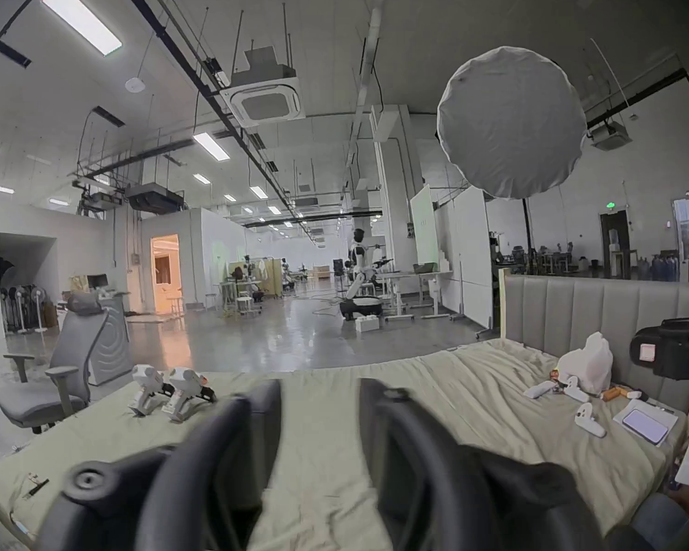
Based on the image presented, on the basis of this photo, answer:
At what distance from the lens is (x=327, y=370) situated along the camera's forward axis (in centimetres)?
120.1

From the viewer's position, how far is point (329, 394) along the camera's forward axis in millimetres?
958

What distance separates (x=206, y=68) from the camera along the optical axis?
3.521 m

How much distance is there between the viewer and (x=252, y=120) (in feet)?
10.814

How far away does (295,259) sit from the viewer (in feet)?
25.560

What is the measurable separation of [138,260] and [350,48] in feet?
25.179

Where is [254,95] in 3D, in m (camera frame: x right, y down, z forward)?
(-1.122, -2.345, 2.741)

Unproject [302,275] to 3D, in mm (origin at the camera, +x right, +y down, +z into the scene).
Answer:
(-1207, 8, 7421)

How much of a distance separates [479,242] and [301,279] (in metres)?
5.472

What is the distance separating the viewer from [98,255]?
4.966 m

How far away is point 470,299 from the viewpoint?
10.999 ft

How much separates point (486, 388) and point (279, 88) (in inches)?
142.36

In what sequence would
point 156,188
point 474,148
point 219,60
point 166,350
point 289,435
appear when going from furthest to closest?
1. point 156,188
2. point 219,60
3. point 166,350
4. point 474,148
5. point 289,435

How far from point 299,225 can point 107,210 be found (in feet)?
19.381

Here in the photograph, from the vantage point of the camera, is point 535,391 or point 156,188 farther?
point 156,188

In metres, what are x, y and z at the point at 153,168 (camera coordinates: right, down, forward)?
(-5.383, -3.058, 5.689)

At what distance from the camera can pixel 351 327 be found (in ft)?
13.242

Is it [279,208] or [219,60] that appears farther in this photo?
[279,208]

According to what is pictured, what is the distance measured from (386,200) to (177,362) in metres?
5.456

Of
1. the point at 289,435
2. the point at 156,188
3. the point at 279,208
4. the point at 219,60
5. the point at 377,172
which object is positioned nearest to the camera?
the point at 289,435

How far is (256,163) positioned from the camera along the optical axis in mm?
5642

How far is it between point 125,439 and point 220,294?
6824mm

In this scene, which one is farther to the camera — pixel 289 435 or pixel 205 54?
pixel 205 54
